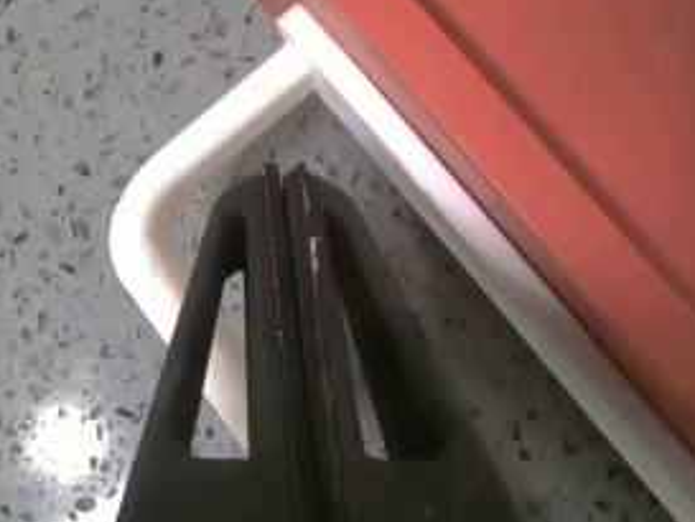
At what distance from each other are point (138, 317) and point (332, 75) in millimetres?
84

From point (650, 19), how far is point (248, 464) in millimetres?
75

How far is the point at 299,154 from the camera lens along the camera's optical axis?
0.611 ft

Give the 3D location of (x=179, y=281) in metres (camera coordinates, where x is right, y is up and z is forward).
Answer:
(-0.029, -0.004, 0.142)

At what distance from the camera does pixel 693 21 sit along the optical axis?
0.109 m

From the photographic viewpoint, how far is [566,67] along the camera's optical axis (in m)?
0.109

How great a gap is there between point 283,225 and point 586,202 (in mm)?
37

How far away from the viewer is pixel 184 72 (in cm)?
18.9

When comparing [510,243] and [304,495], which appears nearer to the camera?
[304,495]

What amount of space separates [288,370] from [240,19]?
0.405 feet

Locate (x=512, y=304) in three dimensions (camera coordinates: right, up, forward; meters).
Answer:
(0.022, -0.006, 0.120)

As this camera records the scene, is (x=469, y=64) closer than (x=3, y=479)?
Yes

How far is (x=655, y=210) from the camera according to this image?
0.107m

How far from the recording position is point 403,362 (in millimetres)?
92

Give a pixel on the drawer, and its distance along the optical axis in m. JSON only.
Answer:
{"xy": [683, 24], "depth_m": 0.109}

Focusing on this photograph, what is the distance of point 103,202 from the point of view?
0.615 ft

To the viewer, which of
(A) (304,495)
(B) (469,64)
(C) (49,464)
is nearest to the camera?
(A) (304,495)

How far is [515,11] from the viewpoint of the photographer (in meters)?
0.109
